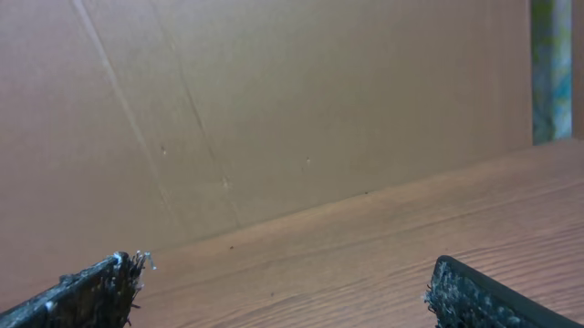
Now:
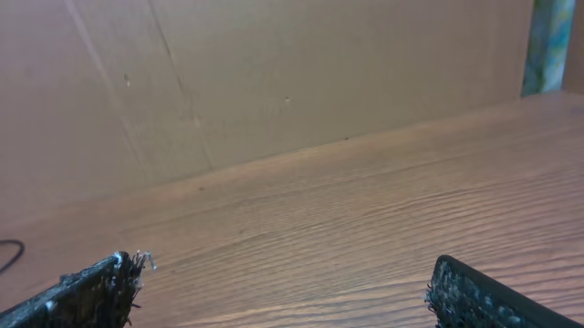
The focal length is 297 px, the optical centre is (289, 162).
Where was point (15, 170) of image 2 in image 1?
[63, 234]
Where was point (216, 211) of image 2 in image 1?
[247, 272]
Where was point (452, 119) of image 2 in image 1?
[467, 170]
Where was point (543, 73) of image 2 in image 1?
[552, 121]
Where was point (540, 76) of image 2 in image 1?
[550, 124]
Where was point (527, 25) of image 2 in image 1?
[529, 81]
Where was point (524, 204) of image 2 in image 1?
[544, 264]
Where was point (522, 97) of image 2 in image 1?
[534, 145]
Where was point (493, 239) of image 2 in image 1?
hidden
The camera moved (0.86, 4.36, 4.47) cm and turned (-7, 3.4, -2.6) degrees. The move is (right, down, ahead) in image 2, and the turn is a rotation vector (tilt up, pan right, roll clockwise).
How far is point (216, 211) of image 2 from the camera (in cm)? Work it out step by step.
Same point in image 1: (247, 272)
Lens distortion: small
Without the rotation = (247, 272) rotated by (7, -3.4, 2.6) degrees = (227, 231)
Parallax in y = 231 − 211 = 20 px
Pixels from centre = 231 − 162 = 69 px
Depth = (focal length × move down − pixels from centre × move ahead) / parallax = (297 × 4.36 − 69 × 4.47) / 20 = (1294.92 − 308.43) / 20 = 986.49 / 20 = 49.3 cm
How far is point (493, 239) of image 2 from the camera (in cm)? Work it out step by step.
Same point in image 1: hidden, so can't triangulate
Depth ≈ 31.1 cm
